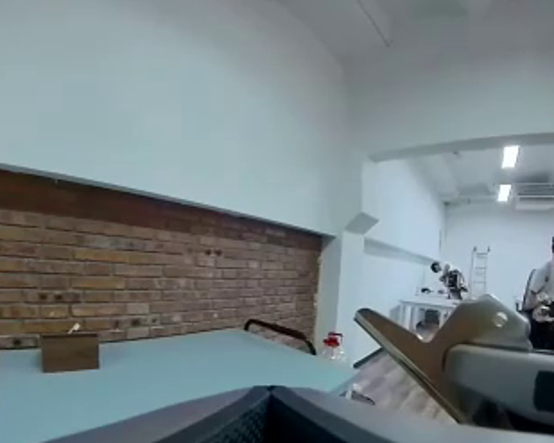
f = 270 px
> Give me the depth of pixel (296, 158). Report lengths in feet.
5.9 feet
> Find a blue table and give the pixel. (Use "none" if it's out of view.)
(144, 381)
